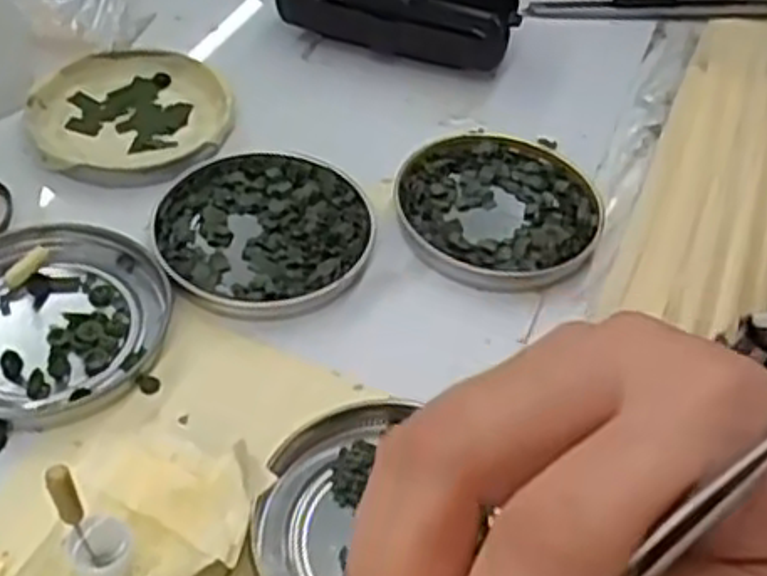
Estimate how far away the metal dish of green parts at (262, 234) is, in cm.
36.9
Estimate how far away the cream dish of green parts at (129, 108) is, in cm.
41.4
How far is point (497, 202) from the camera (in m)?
0.386
